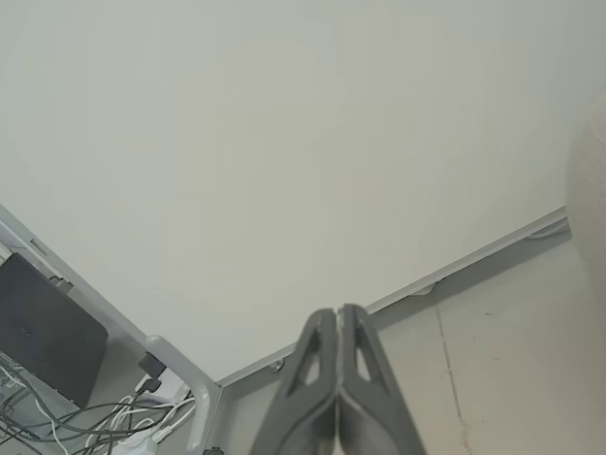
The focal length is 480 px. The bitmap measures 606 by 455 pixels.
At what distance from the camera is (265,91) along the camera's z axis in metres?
0.65

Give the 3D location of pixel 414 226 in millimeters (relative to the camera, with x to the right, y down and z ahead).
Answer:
(175, -2, 744)

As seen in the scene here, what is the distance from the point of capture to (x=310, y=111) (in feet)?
2.17

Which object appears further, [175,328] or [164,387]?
[164,387]

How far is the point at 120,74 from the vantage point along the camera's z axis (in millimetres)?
644

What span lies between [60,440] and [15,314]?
0.38 meters

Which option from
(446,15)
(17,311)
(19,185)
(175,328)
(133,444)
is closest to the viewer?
(446,15)

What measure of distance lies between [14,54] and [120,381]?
1054 millimetres

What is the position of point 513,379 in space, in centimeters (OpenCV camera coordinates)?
(27.6, 20.0, 60.9)

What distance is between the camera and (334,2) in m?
0.59

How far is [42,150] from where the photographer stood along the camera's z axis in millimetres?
702

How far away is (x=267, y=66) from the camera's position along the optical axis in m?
0.63

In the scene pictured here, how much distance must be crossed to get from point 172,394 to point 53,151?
652 millimetres

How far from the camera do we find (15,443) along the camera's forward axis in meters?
1.55

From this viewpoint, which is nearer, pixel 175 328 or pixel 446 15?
pixel 446 15

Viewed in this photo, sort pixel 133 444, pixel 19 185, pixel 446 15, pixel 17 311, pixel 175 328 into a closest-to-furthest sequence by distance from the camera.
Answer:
pixel 446 15 < pixel 19 185 < pixel 175 328 < pixel 133 444 < pixel 17 311

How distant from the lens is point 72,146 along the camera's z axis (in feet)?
2.29

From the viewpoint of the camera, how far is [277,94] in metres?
0.65

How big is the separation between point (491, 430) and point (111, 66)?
0.67m

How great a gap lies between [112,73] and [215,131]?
14.8cm

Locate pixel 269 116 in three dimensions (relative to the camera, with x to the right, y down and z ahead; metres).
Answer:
(-0.046, -0.153, 0.667)

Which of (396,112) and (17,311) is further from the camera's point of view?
(17,311)

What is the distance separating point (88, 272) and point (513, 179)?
27.24 inches
